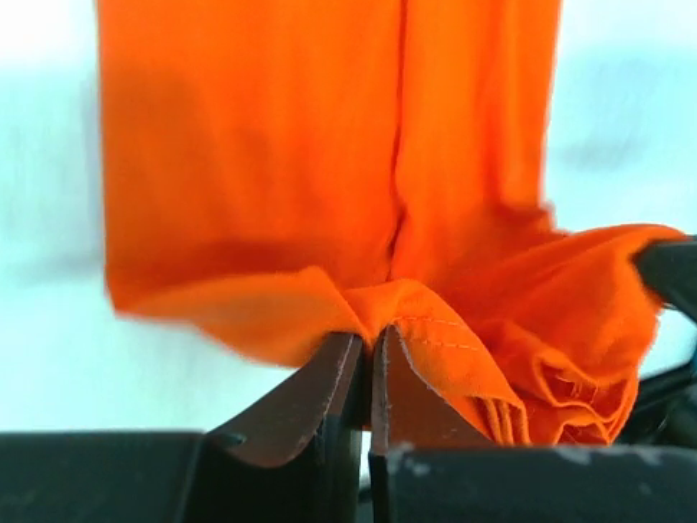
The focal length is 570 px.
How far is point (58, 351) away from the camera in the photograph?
0.673 feet

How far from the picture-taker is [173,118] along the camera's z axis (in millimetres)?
201

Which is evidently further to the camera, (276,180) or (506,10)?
(506,10)

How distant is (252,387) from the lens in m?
0.251

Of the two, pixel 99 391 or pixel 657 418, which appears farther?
pixel 657 418

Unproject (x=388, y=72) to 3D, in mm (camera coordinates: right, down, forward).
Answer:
(17, -79, 235)

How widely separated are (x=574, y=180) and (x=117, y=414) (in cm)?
26.2

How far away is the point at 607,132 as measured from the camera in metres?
0.320

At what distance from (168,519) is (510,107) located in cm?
26.2

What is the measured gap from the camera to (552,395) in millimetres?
181

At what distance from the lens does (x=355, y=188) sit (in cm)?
24.1

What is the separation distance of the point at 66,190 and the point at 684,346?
467 millimetres

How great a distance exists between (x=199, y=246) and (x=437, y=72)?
12.5 centimetres

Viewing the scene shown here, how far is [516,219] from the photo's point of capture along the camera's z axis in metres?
0.282

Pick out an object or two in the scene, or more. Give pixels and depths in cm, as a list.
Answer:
- orange shirt [319,135]: 22.8 cm

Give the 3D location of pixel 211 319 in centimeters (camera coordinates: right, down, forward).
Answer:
(-4.8, 2.0, 20.4)

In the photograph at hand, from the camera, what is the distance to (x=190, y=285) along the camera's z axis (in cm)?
20.8
